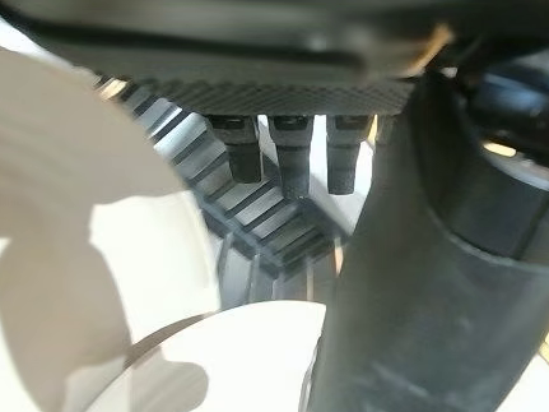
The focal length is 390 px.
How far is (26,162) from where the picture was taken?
0.576 feet

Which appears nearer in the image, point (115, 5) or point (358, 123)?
point (115, 5)

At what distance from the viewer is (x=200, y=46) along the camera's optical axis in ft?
0.188

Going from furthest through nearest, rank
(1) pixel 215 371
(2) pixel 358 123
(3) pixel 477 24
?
(1) pixel 215 371, (2) pixel 358 123, (3) pixel 477 24

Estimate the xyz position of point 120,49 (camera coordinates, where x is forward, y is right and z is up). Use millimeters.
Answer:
(61, -21, 22)

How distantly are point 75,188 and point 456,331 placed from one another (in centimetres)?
17.6

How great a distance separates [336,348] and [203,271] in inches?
6.28

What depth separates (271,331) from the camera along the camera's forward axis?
20.0cm

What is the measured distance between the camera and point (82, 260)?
0.175m

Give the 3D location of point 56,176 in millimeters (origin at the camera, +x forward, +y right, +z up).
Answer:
(182, -89, 12)

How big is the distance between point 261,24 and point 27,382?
148 mm

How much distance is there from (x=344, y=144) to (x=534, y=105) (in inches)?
4.35

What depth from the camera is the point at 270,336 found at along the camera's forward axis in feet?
0.656

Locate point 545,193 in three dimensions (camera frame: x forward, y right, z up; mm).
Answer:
(40, 31, 1)

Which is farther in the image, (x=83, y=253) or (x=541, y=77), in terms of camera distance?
(x=83, y=253)

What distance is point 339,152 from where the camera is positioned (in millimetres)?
166

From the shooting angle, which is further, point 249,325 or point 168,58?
point 249,325

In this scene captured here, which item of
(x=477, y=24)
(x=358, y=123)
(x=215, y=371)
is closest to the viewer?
(x=477, y=24)

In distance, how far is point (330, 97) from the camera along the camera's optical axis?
78 millimetres

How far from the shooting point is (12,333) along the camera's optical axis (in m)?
0.145

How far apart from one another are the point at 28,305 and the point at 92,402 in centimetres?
4.4

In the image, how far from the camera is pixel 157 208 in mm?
211

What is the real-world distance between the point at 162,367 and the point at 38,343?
48 millimetres
